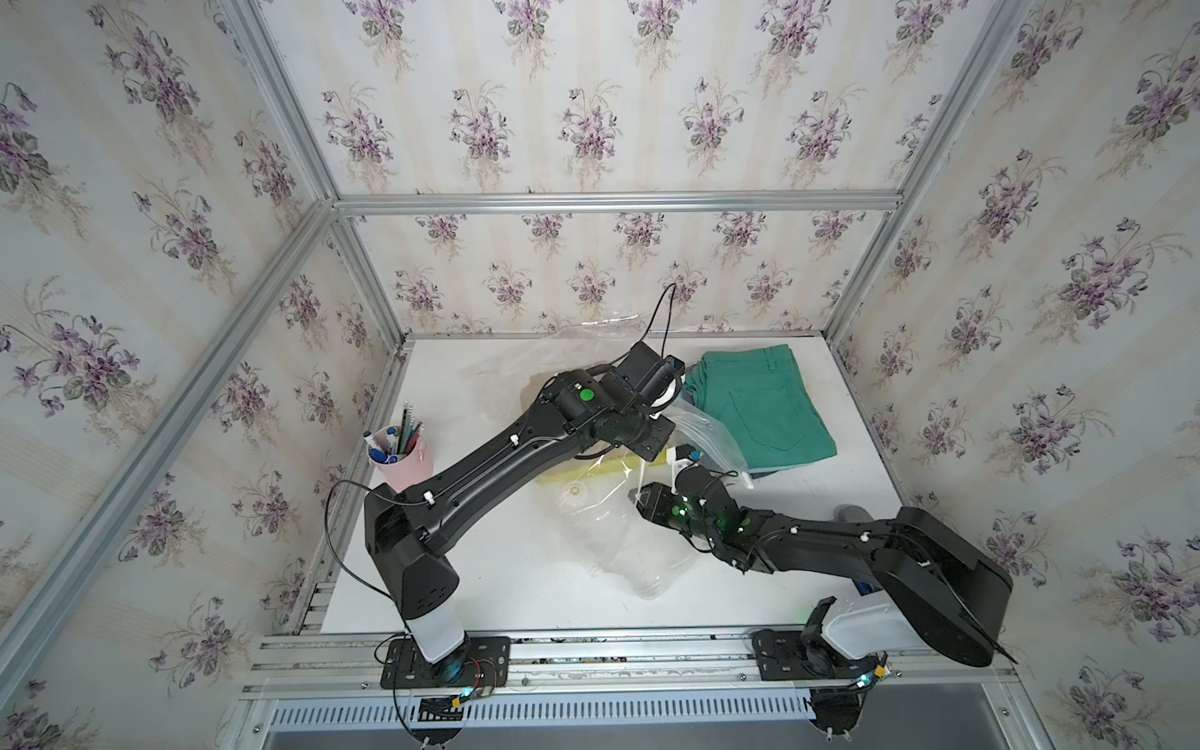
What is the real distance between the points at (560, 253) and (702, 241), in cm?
33.7
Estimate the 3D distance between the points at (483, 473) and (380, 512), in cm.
9.9
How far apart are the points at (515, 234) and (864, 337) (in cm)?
90.4
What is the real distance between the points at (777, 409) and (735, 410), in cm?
8.9
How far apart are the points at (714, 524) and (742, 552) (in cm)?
5.2
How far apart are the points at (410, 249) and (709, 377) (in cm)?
74.5
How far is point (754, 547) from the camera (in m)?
0.624
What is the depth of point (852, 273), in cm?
112.8
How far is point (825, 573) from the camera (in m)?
0.558
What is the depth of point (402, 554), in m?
0.406
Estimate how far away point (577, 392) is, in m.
0.500
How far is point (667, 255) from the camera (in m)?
1.100
